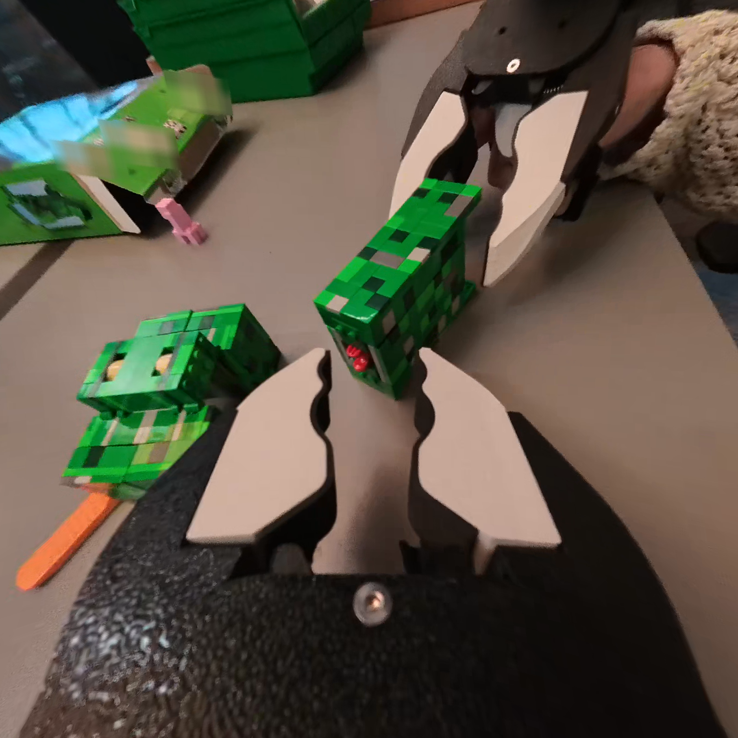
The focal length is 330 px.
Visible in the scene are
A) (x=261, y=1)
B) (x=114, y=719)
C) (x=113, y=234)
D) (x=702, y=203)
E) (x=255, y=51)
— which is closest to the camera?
(x=114, y=719)

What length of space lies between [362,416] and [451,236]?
0.341ft

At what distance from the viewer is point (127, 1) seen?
18.40 inches

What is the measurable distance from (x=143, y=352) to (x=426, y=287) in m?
0.14

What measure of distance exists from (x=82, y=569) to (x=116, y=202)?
0.31 metres

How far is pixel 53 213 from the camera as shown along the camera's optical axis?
14.02 inches

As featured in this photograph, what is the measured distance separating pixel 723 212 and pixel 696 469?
20.3cm

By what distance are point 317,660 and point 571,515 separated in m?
0.05

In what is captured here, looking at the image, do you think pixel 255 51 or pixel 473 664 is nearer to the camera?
pixel 473 664

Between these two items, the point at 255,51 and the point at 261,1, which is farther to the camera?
the point at 255,51

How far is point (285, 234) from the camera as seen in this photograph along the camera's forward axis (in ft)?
1.00

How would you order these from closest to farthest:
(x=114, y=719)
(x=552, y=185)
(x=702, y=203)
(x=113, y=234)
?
(x=114, y=719), (x=552, y=185), (x=702, y=203), (x=113, y=234)

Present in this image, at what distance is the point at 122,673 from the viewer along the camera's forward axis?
42 mm

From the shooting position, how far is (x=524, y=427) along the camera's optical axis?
0.288 feet

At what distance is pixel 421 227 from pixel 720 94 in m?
0.20

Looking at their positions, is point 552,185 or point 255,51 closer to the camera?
point 552,185

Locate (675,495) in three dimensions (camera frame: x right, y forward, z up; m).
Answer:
(0.128, 0.135, -0.053)

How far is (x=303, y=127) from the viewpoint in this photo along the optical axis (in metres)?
0.43

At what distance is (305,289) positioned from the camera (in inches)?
10.04

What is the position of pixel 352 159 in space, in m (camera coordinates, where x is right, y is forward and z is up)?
(-0.018, 0.356, 0.225)

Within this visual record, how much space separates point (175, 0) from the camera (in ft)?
1.46

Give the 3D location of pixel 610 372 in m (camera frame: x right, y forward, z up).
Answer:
(0.125, 0.170, -0.002)

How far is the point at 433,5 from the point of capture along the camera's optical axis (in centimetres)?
57.9
